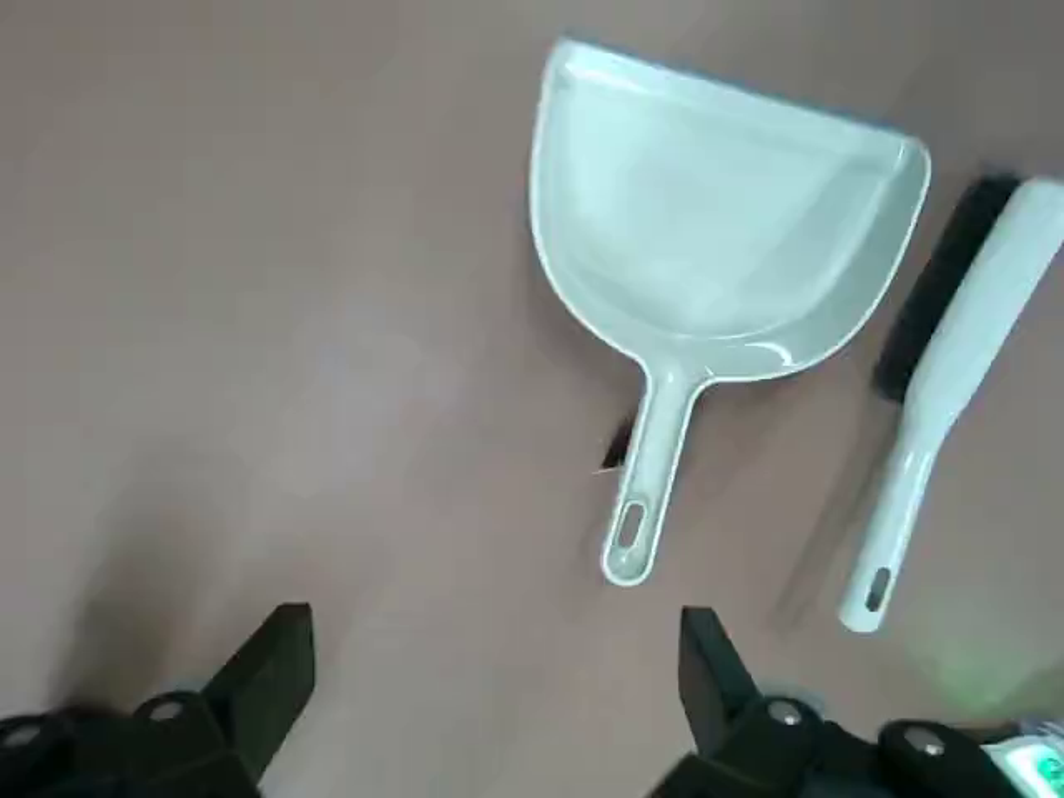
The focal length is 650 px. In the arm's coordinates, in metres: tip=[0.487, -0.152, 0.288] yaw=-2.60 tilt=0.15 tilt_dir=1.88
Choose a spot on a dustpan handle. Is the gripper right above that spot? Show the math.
Dustpan handle: pixel (670, 398)
Going straight down, the gripper lands at: (544, 369)
Gap right in the image ≈ 0.078 m
Gap up in the image ≈ -0.007 m
Image right, in the arm's axes = (cos(yaw), sin(yaw)) = (cos(-2.60), sin(-2.60)) = (-0.857, -0.516)
Image up, in the arm's axes = (-sin(yaw), cos(yaw)) = (0.516, -0.857)
Move = gap right × image right + gap up × image up = 0.078 × (-0.857, -0.516) + (-0.007) × (0.516, -0.857) = (-0.070, -0.034) m
Goal = tip + move = (0.487, -0.152) + (-0.070, -0.034) = (0.417, -0.186) m
Distance to move = √((-0.070)² + (-0.034)²) = 0.078 m
Lined up (within 0.02 m)? 0.078 ≥ 0.02, so no
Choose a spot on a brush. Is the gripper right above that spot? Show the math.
Brush: pixel (1003, 240)
Going straight down, the gripper lands at: (544, 369)
Gap right in the image ≈ 0.258 m
Gap up in the image ≈ 0.083 m
Image right, in the arm's axes = (cos(yaw), sin(yaw)) = (cos(-2.60), sin(-2.60)) = (-0.857, -0.516)
Image up, in the arm's axes = (-sin(yaw), cos(yaw)) = (0.516, -0.857)
Move = gap right × image right + gap up × image up = 0.258 × (-0.857, -0.516) + 0.083 × (0.516, -0.857) = (-0.178, -0.204) m
Goal = tip + move = (0.487, -0.152) + (-0.178, -0.204) = (0.309, -0.356) m
Distance to move = √((-0.178)² + (-0.204)²) = 0.271 m
Lined up (within 0.02 m)? 0.271 ≥ 0.02, so no
